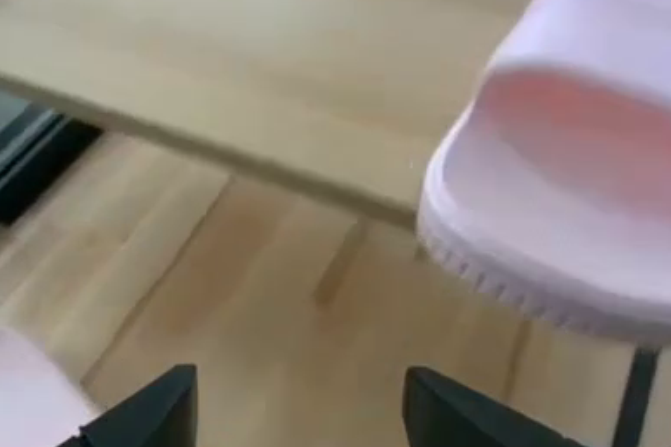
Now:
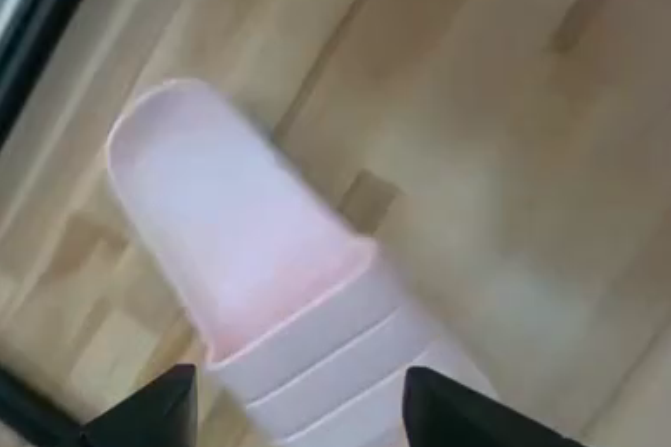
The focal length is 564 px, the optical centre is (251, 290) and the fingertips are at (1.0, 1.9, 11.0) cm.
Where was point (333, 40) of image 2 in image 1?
[141, 304]
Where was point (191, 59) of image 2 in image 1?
[21, 320]
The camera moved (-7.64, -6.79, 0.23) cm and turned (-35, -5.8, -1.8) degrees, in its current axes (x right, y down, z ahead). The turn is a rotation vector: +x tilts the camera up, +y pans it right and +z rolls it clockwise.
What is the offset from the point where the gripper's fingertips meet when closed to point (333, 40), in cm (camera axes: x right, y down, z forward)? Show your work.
In image 1: (141, 304)
Lens distortion: small
Without the rotation = (141, 304) rotated by (35, 5.8, 1.8) degrees = (191, -85)
Parallax in x = 191 - 333 = -142 px
Pixels from centre = 191 - 251 = -60 px
Depth = (focal length · move right - pixels from centre · move ahead) / parallax = (564 · (-7.64) - (-60) · 0.23) / (-142) = (-4308.96 - (-13.8)) / (-142) = -4295.16 / (-142) = 30.2 cm
Right of the camera ≈ 4.5 cm
Down from the camera ≈ -13.6 cm
Offset = (right, down, depth) - fingertips = (4.5, -13.6, 30.2) - (1.0, 1.9, 11.0) = (3.5, -15.5, 19.2) cm
Between the fingers? no
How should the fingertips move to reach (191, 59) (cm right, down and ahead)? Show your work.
In image 1: (21, 320)
Lens distortion: small
Without the rotation = (21, 320) rotated by (35, 5.8, 1.8) degrees = (58, -64)
Parallax in x = 58 - 191 = -133 px
Pixels from centre = 58 - 251 = -193 px
Depth = (focal length · move right - pixels from centre · move ahead) / parallax = (564 · (-7.64) - (-193) · 0.23) / (-133) = (-4308.96 - (-44.39)) / (-133) = -4264.57 / (-133) = 32.1 cm
Right of the camera ≈ -3.4 cm
Down from the camera ≈ -13.3 cm
Offset = (right, down, depth) - fingertips = (-3.4, -13.3, 32.1) - (1.0, 1.9, 11.0) = (-4.4, -15.2, 21.1) cm
Between the fingers? no
